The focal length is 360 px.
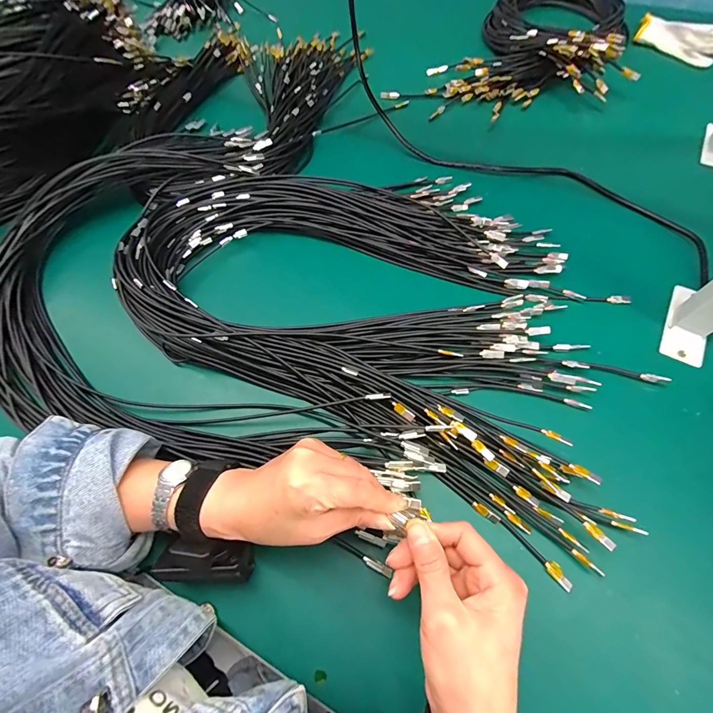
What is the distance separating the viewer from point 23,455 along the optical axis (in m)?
0.266

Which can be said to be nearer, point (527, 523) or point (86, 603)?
point (86, 603)

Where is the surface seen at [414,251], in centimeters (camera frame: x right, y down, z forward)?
(7.3, -13.2, 45.7)

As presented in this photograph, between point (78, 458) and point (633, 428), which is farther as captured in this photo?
point (633, 428)

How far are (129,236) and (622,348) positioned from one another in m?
0.571

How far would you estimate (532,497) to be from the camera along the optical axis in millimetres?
315

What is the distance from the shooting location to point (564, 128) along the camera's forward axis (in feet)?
1.877

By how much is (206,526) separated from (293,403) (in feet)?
0.468

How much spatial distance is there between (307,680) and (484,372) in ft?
0.993

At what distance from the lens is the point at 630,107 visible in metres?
0.564

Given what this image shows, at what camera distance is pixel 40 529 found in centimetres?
24.9

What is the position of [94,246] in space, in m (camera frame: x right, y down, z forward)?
(-0.373, -0.156, 0.514)

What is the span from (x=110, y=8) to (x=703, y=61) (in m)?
0.996

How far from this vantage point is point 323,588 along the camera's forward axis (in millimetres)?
306

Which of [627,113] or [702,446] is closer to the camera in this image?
[702,446]

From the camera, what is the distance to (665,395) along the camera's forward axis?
360 millimetres

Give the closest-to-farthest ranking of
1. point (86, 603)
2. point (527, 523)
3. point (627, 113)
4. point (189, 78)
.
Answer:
point (86, 603), point (527, 523), point (627, 113), point (189, 78)

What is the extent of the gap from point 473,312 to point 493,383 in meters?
0.082

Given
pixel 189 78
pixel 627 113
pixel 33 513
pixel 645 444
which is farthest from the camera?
pixel 189 78

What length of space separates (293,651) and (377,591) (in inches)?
3.13

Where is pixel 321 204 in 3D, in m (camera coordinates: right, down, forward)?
(-0.046, -0.201, 0.476)

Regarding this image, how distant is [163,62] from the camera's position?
0.647 metres

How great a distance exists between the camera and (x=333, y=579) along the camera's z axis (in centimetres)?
30.7
